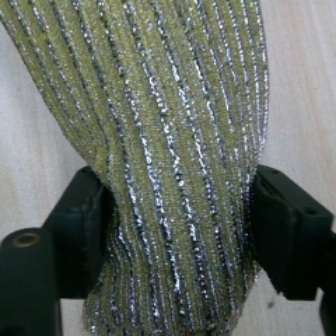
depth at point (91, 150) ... 3.0 inches
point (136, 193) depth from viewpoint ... 3.0 inches
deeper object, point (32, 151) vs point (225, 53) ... Point (32, 151)
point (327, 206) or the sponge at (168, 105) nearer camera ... The sponge at (168, 105)
